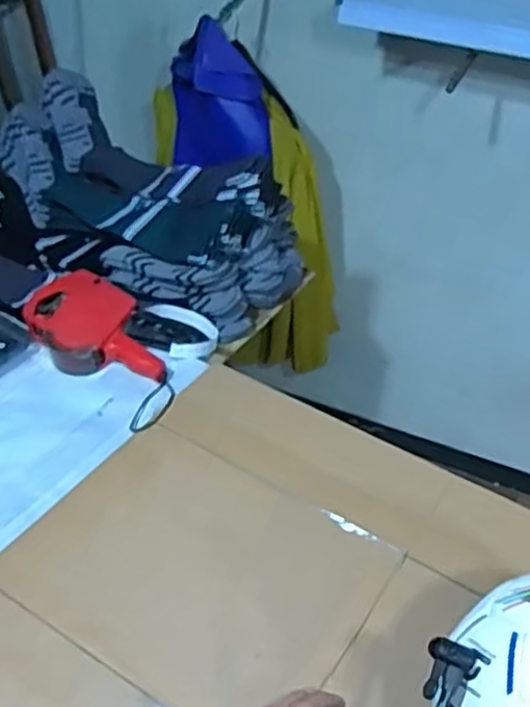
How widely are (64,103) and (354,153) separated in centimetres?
73.4

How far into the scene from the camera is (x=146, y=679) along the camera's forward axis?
2.093 feet

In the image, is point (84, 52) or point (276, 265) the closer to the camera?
point (276, 265)

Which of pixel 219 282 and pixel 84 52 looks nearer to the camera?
pixel 219 282

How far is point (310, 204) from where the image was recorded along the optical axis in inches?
63.29

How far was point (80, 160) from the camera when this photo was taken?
1320 millimetres

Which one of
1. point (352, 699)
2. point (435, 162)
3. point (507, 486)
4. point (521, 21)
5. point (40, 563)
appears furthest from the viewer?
point (507, 486)

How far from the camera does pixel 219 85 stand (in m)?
1.509

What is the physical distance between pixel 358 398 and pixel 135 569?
1.390 m

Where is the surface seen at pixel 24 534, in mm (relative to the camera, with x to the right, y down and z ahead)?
(-256, 198, 782)

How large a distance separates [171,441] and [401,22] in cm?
117.0

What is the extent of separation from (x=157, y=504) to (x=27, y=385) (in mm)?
319

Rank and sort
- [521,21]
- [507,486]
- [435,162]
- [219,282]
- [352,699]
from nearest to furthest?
1. [352,699]
2. [219,282]
3. [521,21]
4. [435,162]
5. [507,486]

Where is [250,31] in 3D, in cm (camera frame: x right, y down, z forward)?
(-2.4, -75.9, 176.0)

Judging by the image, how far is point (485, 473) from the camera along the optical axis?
77.73 inches

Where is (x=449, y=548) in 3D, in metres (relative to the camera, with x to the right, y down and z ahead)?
(0.196, 0.207, 0.713)

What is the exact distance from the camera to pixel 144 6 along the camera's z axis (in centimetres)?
193.2

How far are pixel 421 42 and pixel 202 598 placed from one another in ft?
4.506

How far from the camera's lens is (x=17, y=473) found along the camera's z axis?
2.769ft

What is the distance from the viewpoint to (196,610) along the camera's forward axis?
2.211 ft

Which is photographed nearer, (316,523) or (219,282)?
(316,523)

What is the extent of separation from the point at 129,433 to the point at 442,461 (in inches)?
52.79

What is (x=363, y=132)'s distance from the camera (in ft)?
5.790
